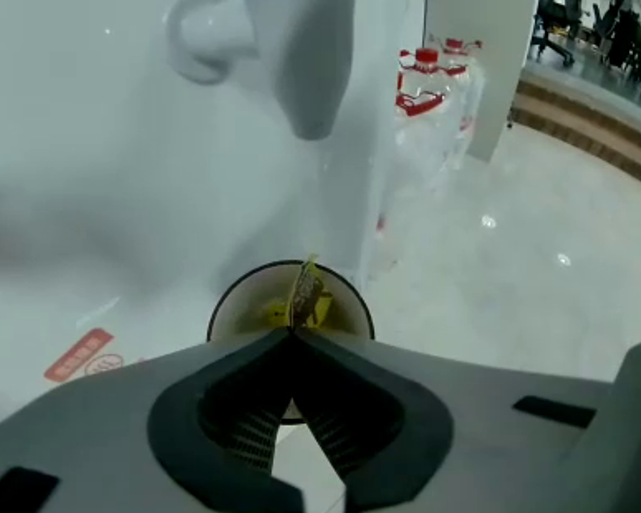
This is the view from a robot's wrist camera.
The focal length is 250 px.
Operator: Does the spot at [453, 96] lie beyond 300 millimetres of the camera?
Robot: yes
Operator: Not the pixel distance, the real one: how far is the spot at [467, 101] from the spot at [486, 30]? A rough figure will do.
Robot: about 355 millimetres
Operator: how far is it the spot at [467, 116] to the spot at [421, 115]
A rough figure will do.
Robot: about 514 millimetres
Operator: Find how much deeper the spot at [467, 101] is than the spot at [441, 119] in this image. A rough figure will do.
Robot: about 182 millimetres
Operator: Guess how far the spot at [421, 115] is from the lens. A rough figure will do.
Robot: about 431 millimetres
